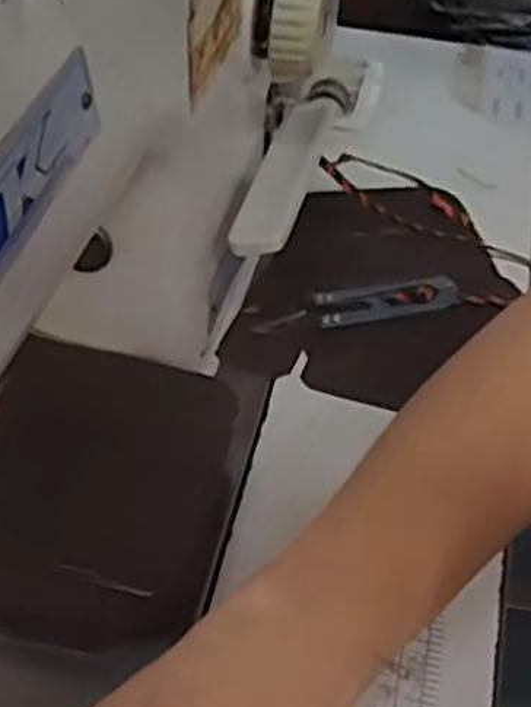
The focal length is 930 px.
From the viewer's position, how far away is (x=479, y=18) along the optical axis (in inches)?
26.32

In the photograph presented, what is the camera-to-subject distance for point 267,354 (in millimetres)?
443

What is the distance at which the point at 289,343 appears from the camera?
44.9 cm

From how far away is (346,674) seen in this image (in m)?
0.27

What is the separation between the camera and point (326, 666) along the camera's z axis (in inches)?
10.35

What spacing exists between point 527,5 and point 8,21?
1.712ft

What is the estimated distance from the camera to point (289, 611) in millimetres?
262

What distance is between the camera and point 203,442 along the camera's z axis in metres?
0.36

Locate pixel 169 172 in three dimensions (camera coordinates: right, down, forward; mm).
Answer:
(-35, -65, 357)

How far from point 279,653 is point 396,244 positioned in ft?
0.94

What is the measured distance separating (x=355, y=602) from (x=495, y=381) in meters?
0.12

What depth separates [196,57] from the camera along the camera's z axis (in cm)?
32.9

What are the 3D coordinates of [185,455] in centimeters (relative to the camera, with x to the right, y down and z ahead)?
(-3.0, 3.9, 35.3)

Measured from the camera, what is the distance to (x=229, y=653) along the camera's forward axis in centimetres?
25.4

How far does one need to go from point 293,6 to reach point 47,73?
0.17 metres

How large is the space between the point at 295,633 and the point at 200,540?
8.4 centimetres

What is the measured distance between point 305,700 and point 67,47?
0.18 metres

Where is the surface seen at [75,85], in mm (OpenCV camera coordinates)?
(-46, -64, 238)
